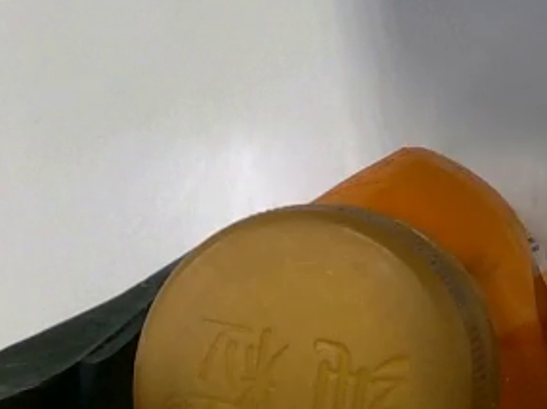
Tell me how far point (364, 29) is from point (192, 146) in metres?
0.065

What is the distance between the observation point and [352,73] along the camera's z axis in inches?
8.61

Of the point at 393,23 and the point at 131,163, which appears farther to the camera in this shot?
the point at 131,163

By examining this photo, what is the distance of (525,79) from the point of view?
0.197m

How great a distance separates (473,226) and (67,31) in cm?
18.5

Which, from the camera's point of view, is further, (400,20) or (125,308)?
(400,20)

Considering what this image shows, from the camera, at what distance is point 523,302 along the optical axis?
0.113 meters

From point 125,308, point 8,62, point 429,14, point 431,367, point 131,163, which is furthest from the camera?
point 8,62

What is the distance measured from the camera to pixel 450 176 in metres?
0.125

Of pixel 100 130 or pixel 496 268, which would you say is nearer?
pixel 496 268

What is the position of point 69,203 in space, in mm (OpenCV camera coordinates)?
(-64, -1, 259)

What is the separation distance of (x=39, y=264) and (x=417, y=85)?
137 mm

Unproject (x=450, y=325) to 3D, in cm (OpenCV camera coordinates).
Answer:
(1.8, 1.2, 7.6)

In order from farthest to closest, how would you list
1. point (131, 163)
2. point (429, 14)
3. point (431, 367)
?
1. point (131, 163)
2. point (429, 14)
3. point (431, 367)

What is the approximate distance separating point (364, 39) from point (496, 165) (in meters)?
0.054

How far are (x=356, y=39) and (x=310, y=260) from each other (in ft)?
0.494

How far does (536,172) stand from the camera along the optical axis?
0.195m

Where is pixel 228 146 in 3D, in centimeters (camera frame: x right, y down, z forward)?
(-1.3, -1.8, 23.5)

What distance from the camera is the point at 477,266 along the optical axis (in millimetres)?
114

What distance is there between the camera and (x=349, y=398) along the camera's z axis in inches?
2.99

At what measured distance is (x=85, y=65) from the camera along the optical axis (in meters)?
0.259

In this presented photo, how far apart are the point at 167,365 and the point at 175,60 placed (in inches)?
6.75

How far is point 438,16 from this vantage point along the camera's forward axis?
208 mm
